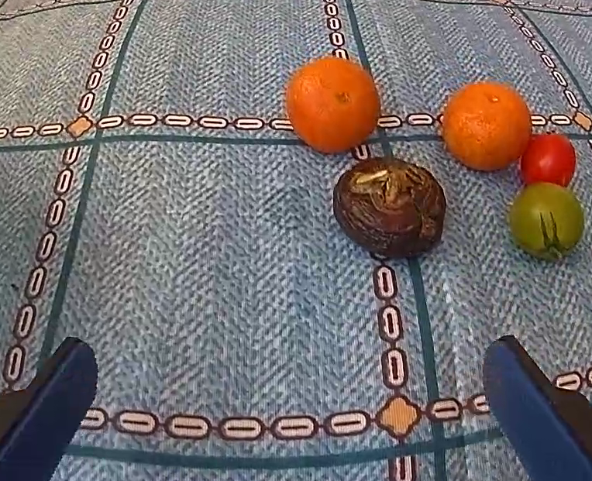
Say whether pixel (219, 321) sits closer to the lens than pixel (157, 427) does. Return a boolean.

False

Depth-wise, pixel (524, 37) or pixel (155, 180): which comes first?

Pixel (155, 180).

What's the depth to pixel (224, 101)?

Roughly 8.3 inches.

what's the real distance pixel (224, 101) to pixel (219, 321)

Roughly 4.2 inches.

What distance is there between pixel (69, 408) and pixel (157, 427)?

Roughly 1.8 inches.

Depth reading at pixel (69, 408)?

Roughly 3.6 inches.

How far back from the lens is pixel (108, 187)?

Roughly 7.1 inches.

